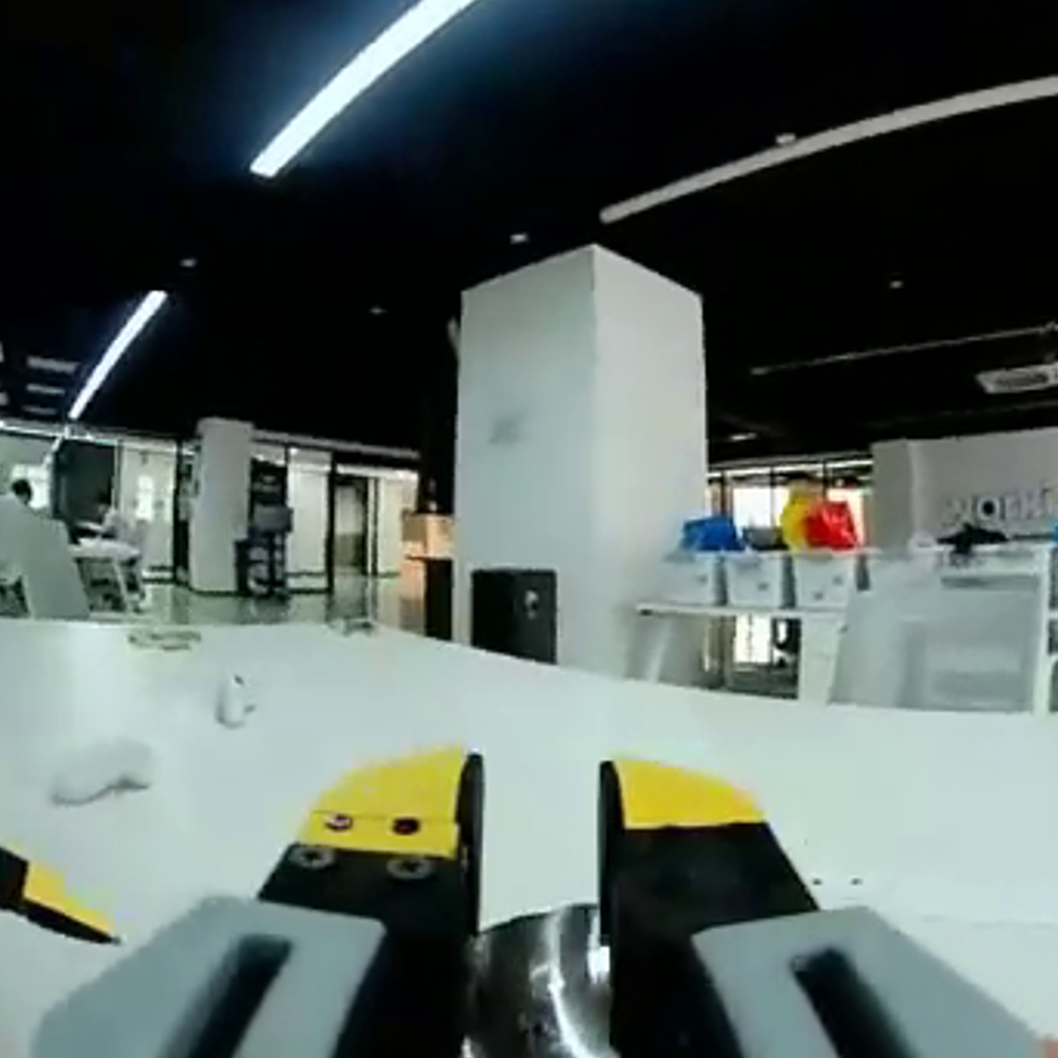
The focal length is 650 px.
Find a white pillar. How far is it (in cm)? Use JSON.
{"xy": [583, 456], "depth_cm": 309.3}
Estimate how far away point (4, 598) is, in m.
3.75
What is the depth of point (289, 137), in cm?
231.5
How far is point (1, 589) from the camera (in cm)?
375.4
